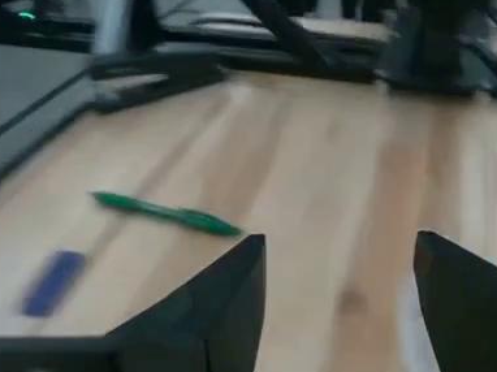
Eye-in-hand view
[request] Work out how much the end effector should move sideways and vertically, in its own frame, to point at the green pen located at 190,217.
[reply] 9.9 centimetres to the left, 9.3 centimetres down.
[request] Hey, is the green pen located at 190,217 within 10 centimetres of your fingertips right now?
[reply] No.
